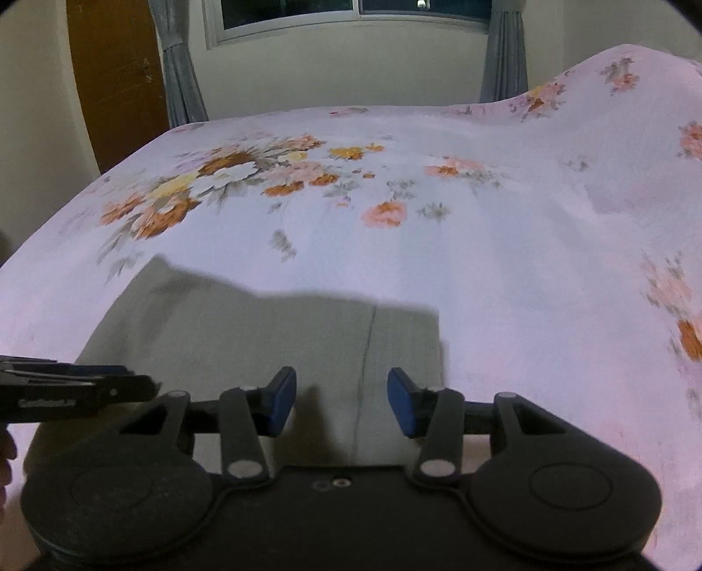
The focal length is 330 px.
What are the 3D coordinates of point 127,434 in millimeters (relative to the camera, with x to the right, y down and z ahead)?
(-55, 34, 64)

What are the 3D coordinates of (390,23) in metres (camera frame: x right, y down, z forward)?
(0.257, -1.523, 1.314)

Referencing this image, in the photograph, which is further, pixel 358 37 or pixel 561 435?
pixel 358 37

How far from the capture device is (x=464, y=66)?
1.419 meters

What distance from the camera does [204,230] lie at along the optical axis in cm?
41.7

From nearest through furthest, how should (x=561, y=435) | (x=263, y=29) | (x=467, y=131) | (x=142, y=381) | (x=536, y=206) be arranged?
(x=561, y=435) < (x=142, y=381) < (x=536, y=206) < (x=467, y=131) < (x=263, y=29)

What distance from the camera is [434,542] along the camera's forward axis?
3.9 cm

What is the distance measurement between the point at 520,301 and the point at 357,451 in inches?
8.97

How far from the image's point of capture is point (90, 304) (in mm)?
326

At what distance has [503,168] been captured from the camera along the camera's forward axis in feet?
1.642

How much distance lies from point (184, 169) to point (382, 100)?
1.404 metres

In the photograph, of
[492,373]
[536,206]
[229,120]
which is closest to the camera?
[492,373]

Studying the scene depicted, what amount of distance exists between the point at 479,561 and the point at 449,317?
0.253 metres

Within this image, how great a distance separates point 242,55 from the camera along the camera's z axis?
4.805ft

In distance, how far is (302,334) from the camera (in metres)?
0.191

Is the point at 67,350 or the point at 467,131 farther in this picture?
the point at 467,131

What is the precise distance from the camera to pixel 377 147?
622 millimetres

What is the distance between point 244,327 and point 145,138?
2367 mm

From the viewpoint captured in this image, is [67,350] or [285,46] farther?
[285,46]

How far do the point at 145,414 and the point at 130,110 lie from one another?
2.523 metres

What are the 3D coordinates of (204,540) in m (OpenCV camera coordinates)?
(-0.022, 0.037, 0.037)

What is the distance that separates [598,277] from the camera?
0.297 metres

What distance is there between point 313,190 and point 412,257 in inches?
8.10
